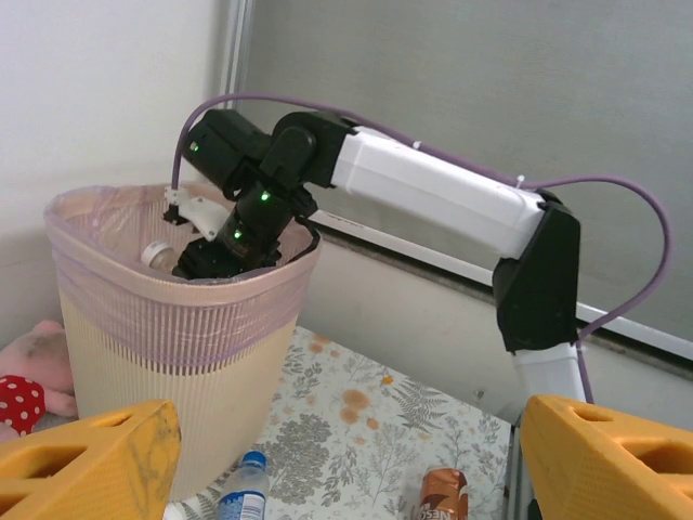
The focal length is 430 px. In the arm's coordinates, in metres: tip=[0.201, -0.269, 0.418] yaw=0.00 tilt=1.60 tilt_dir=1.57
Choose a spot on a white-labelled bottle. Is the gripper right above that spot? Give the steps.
White-labelled bottle: at (244, 495)
Where the gripper would land: below the picture
Offset right in the picture ≈ -0.040 m
Offset up in the picture ≈ 0.241 m
Picture right, in the arm's axes = (cos(yaw), sin(yaw)) = (cos(0.00), sin(0.00)) = (1.000, 0.000)
Picture up, in the arm's axes = (-sin(yaw), cos(yaw)) = (0.000, 1.000)
Move = offset right × picture right + offset up × picture up = -0.040 × (1.000, 0.000) + 0.241 × (0.000, 1.000) = (-0.040, 0.241) m
Target = tip + move = (0.201, -0.269) + (-0.040, 0.241) = (0.161, -0.028) m
Length of the move = √((-0.040)² + 0.241²) = 0.244 m
Lined up (within 0.02 m)? 0.244 ≥ 0.02, so no
